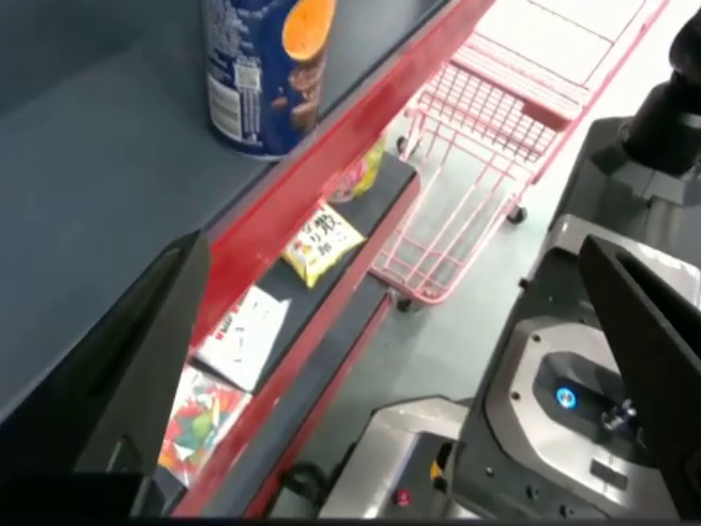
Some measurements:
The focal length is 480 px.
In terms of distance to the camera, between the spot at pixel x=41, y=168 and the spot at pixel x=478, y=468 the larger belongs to the spot at pixel x=478, y=468.
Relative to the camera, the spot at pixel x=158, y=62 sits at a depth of 31.9 cm.
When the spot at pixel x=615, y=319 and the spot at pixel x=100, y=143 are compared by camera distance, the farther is the spot at pixel x=100, y=143.
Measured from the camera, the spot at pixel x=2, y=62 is 29.9 cm away.
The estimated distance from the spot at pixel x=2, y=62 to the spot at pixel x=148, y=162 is 12.5 cm.
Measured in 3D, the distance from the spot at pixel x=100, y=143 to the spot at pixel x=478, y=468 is 33.3 cm.
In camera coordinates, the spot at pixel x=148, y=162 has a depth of 27.1 cm.
